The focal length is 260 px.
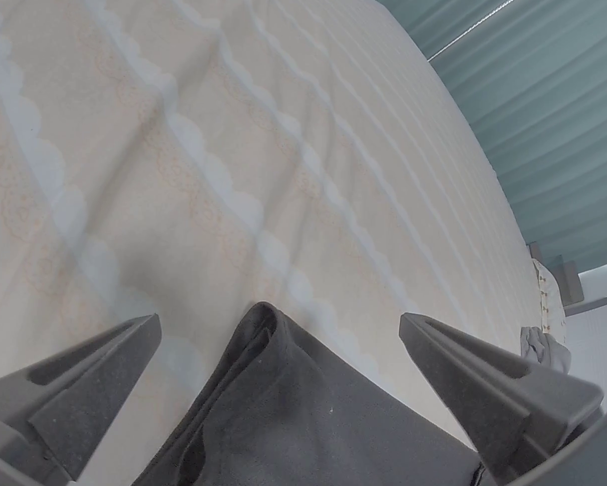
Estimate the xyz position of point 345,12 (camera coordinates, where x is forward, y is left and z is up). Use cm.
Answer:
(40.7, -10.0, 47.2)

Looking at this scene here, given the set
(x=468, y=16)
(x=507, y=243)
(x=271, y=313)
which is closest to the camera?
(x=271, y=313)

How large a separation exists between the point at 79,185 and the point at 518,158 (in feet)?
5.688

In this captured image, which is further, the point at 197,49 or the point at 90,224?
the point at 197,49

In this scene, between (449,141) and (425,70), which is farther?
(425,70)

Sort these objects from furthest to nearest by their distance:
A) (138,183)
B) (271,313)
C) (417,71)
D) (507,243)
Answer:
(507,243) > (417,71) > (271,313) > (138,183)

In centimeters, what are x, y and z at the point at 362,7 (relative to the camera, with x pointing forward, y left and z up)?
(54.5, -18.7, 65.7)

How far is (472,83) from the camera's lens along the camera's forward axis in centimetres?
105.3

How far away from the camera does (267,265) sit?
0.148 metres

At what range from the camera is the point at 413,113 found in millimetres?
408

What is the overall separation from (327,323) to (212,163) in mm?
122

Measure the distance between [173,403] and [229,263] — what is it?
7.2 centimetres

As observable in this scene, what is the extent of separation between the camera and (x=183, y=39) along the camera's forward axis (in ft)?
0.440

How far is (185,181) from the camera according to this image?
0.411 feet

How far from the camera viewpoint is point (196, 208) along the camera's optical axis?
12.7 cm

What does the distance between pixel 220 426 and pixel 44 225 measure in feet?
0.366

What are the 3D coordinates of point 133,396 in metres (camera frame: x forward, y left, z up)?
(0.087, 0.067, -0.066)

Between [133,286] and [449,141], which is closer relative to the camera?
[133,286]

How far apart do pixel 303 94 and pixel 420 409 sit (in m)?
0.305

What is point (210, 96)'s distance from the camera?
5.70 inches

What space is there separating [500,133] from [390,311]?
1496 millimetres

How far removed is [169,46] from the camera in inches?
4.96

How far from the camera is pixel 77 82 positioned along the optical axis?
86 millimetres
